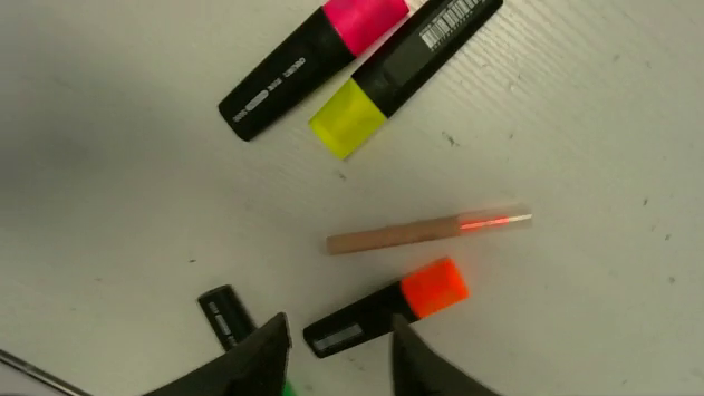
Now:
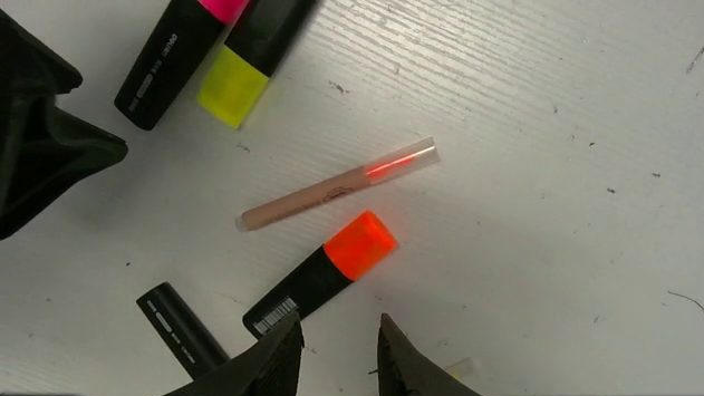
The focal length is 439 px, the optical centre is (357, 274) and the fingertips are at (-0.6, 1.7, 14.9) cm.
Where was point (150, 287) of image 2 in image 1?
[212, 287]
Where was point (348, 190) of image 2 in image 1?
[438, 237]
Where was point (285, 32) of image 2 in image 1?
[416, 81]
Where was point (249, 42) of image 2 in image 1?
[378, 83]
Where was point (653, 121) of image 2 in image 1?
out of view
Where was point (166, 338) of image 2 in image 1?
[222, 339]
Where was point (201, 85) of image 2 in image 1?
[315, 110]
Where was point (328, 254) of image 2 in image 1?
[402, 291]
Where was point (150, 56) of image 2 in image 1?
[268, 72]
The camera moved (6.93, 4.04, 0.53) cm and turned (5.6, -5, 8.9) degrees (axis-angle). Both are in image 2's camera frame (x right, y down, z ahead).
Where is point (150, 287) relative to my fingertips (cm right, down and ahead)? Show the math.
Same point in image 1: (212, 287)
Lens distortion: small
Corrected for the turn = (212, 287) rotated by (-5.6, 5, -8.9) degrees = (259, 348)
Disparity in x = 259 - 150 = 109 px
Pixels from centre = 259 - 357 = -98 px
Depth = (focal length * move right - pixels from centre * move ahead) / disparity = (439 * 6.93 - (-98) * 0.53) / 109 = (3042.27 - (-51.94)) / 109 = 3094.21 / 109 = 28.4 cm
Right of the camera ~ -13.5 cm
Down from the camera ~ 0.8 cm
From the fingertips = (right, down, depth) - fingertips = (-13.5, 0.8, 28.4) - (-0.6, 1.7, 14.9) = (-12.9, -0.9, 13.5) cm
Would the fingertips close on that exact spot? no
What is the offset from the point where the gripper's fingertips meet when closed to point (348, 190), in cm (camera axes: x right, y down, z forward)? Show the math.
Same point in image 1: (438, 237)
Lens distortion: small
Corrected for the turn = (438, 237) rotated by (-5.6, 5, -8.9) degrees = (474, 264)
Disparity in x = 474 - 348 = 126 px
Pixels from centre = 474 - 357 = 117 px
Depth = (focal length * move right - pixels from centre * move ahead) / disparity = (439 * 6.93 - 117 * 0.53) / 126 = (3042.27 - 62.01) / 126 = 2980.26 / 126 = 23.7 cm
Right of the camera = (x - centre x) * depth / focal length = (348 - 357) * 23.7 / 439 = -0.5 cm
Down from the camera = (y - centre y) * depth / focal length = (190 - 274) * 23.7 / 439 = -4.5 cm
From the fingertips = (right, down, depth) - fingertips = (-0.5, -4.5, 23.7) - (-0.6, 1.7, 14.9) = (0.1, -6.2, 8.8) cm
Would the fingertips close on that exact spot? no
